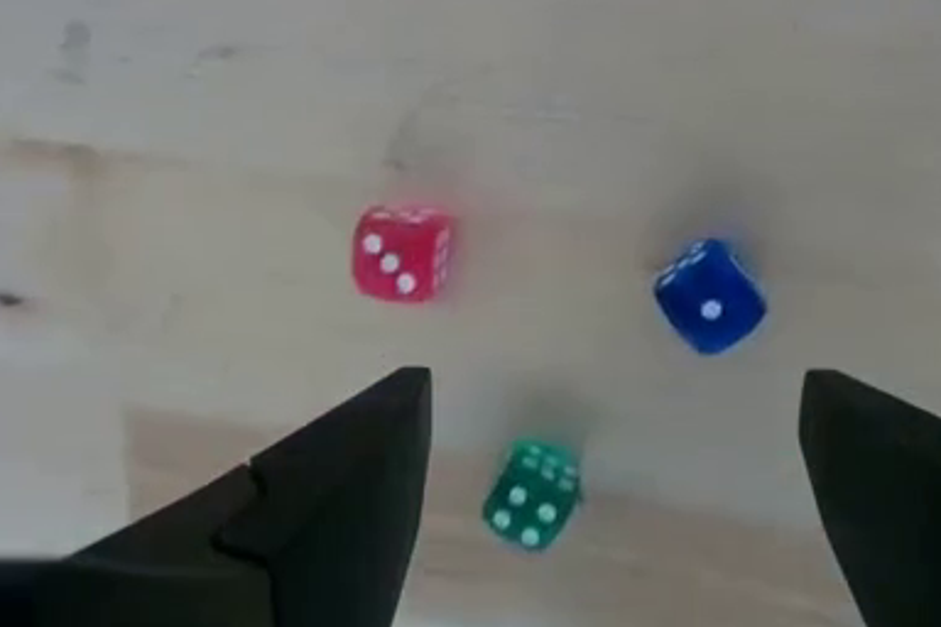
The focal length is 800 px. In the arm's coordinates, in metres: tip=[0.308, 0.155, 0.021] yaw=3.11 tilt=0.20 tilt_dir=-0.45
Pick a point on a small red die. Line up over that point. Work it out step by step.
Small red die: at (403, 243)
Where the gripper would land: (636, 316)
Gap right in the image: about -0.037 m
Gap up in the image: about 0.015 m
Image right, in the arm's axes = (cos(yaw), sin(yaw)) = (cos(3.11), sin(3.11)) = (-1.000, 0.032)
Image up, in the arm's axes = (-sin(yaw), cos(yaw)) = (-0.032, -1.000)
Move = gap right * image right + gap up * image up = -0.037 * (-1.000, 0.032) + 0.015 * (-0.032, -1.000) = (0.037, -0.016) m
New position = tip + move = (0.308, 0.155) + (0.037, -0.016) = (0.345, 0.139) m
Distance to move = sqrt(0.037^2 + (-0.016)^2) = 0.040 m
Lined up to begin with (within 0.02 m)? 0.040 >= 0.02, so no
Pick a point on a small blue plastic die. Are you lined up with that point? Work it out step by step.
Small blue plastic die: at (706, 287)
Where the gripper would land: (636, 316)
Gap right in the image: about 0.012 m
Gap up in the image: about 0.009 m
Image right, in the arm's axes = (cos(yaw), sin(yaw)) = (cos(3.11), sin(3.11)) = (-1.000, 0.032)
Image up, in the arm's axes = (-sin(yaw), cos(yaw)) = (-0.032, -1.000)
Move = gap right * image right + gap up * image up = 0.012 * (-1.000, 0.032) + 0.009 * (-0.032, -1.000) = (-0.012, -0.009) m
New position = tip + move = (0.308, 0.155) + (-0.012, -0.009) = (0.296, 0.146) m
Distance to move = sqrt((-0.012)^2 + (-0.009)^2) = 0.015 m
Lined up (within 0.02 m)? 0.015 < 0.02, so yes
